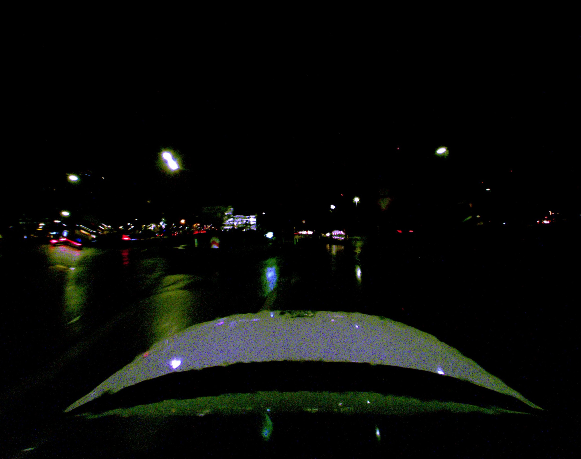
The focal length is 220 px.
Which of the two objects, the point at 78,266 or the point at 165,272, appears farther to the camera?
the point at 78,266

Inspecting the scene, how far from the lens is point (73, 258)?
3325 cm

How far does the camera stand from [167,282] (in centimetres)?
648

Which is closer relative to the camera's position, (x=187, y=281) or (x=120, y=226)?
(x=187, y=281)

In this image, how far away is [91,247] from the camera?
34.8 metres

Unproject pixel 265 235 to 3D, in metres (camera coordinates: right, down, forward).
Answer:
(-4.54, 1.15, 33.37)

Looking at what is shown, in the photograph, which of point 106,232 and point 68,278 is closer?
point 68,278

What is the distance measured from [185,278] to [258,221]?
2721cm

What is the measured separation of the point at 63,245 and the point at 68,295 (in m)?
36.1

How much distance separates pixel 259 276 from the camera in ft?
23.3

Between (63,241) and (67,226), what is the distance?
4.12 meters

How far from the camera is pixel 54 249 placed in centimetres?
2958

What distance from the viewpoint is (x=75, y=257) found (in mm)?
33489

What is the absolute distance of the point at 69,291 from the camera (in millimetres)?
5774

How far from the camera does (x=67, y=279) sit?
23.5ft

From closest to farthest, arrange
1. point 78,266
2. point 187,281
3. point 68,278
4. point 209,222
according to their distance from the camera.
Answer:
point 187,281
point 68,278
point 209,222
point 78,266

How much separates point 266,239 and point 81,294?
23.2 metres

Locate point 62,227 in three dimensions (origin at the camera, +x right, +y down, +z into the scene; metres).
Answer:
(-34.79, -0.12, 32.57)

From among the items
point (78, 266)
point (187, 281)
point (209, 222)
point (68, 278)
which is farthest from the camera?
point (78, 266)

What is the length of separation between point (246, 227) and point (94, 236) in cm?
2499

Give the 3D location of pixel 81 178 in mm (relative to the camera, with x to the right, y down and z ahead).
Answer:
(-32886, -7624, 33561)

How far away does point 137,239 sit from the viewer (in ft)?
80.7

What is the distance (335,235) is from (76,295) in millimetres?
26847
